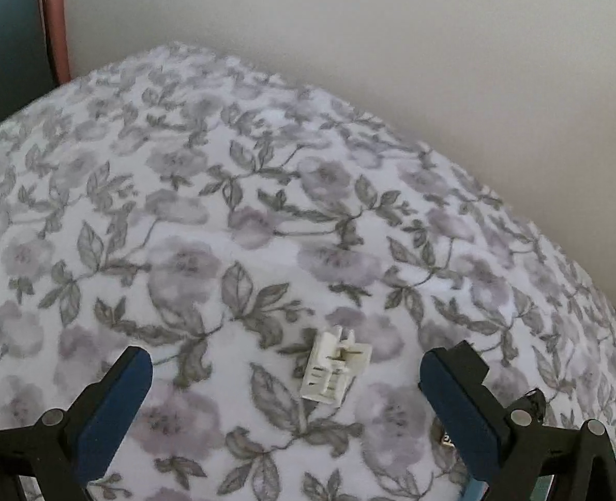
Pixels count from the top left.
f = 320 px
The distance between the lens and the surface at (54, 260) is 0.221 m.
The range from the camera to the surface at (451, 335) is 0.263 m.
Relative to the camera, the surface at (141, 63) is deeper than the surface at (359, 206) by 0.134 m.
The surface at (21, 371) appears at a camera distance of 0.159 m.
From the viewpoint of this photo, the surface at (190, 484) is 0.155 m away.
